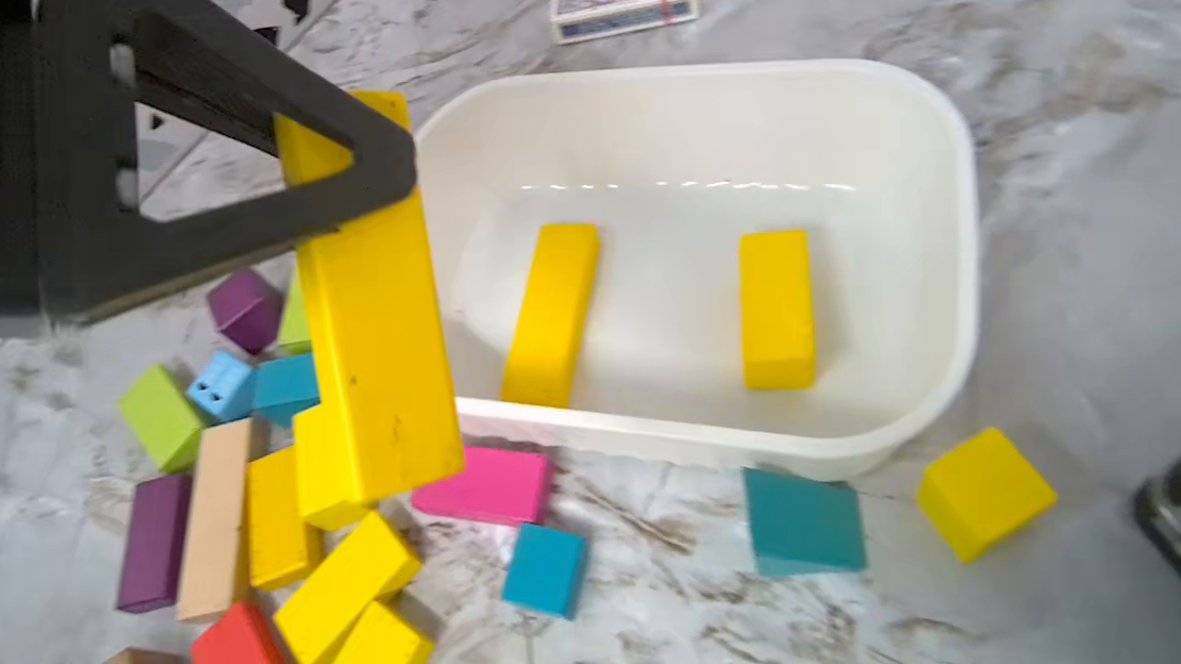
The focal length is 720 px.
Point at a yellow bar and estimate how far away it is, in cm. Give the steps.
Location: (778, 321)
Edge pixels: (774, 231), (781, 389)
Size in the image = √((781 - 774)² + (389 - 231)²) = 158 px
True size ≈ 6.3 cm
Distance from the camera = focal length · true size / size in the image = 720 · 6.3 / 158 = 28.7 cm
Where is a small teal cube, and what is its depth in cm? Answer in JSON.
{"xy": [544, 578], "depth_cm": 29.0}
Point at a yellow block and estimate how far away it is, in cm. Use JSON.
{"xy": [565, 254], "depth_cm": 34.8}
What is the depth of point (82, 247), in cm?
11.5
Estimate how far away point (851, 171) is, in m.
0.324
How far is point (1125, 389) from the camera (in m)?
0.273
